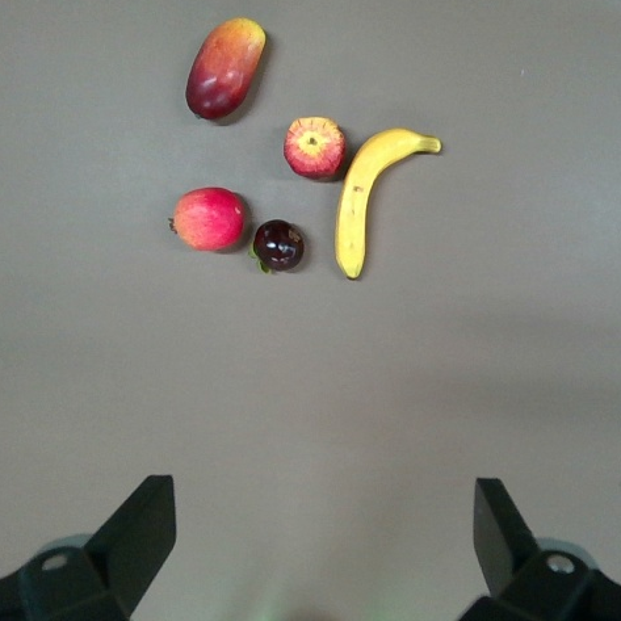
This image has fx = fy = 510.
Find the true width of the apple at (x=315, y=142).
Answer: I'd put it at 6.6 centimeters.
